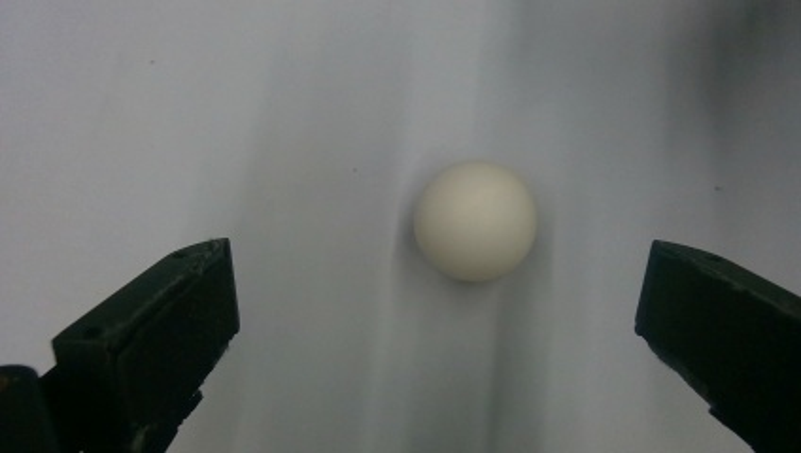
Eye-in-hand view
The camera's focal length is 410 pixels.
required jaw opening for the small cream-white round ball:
4.0 cm
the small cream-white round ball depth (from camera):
12.4 cm
